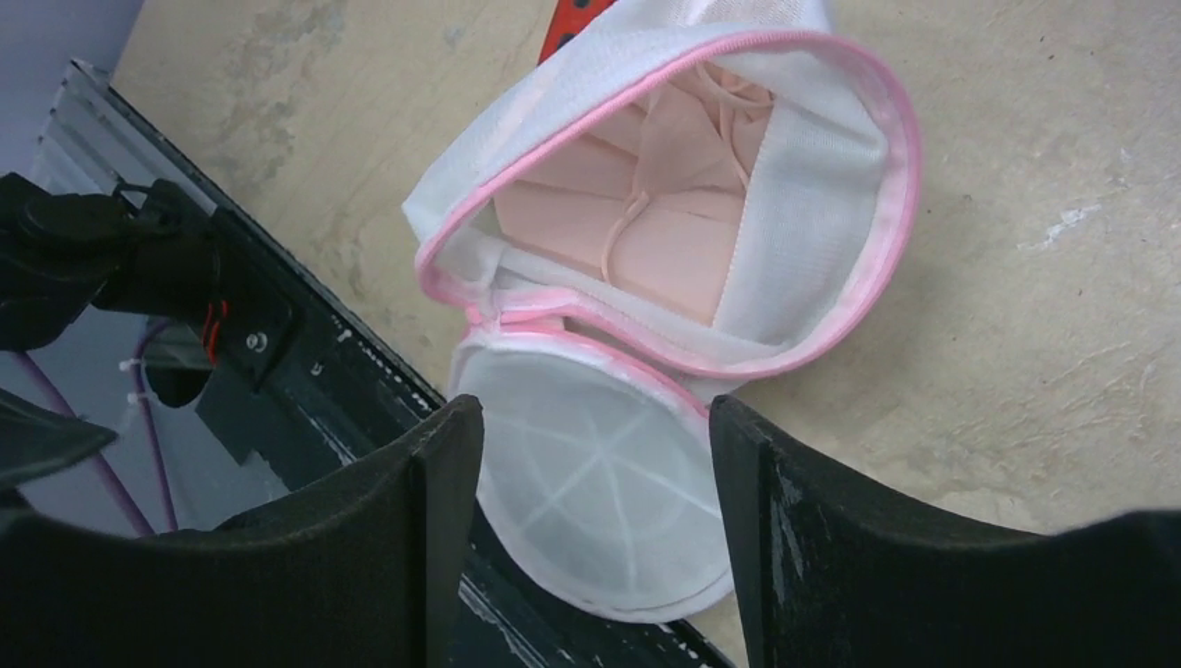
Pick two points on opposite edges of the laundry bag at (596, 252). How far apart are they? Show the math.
Actual span ~ 16.1 cm
Endpoints: (430, 168), (809, 360)
Span in pixels = sqrt((809 - 430)**2 + (360 - 168)**2) = 425 px
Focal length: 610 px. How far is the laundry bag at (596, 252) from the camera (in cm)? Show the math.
Distance from the camera = focal length * actual span / span in pixels = 610 * 16.1 / 425 = 23.1 cm
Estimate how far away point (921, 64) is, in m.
0.258
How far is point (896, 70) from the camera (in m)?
0.262
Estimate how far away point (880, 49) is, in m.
0.265
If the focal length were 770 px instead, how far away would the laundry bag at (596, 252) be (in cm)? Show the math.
Distance from the camera = focal length * actual span / span in pixels = 770 * 16.1 / 425 = 29.2 cm
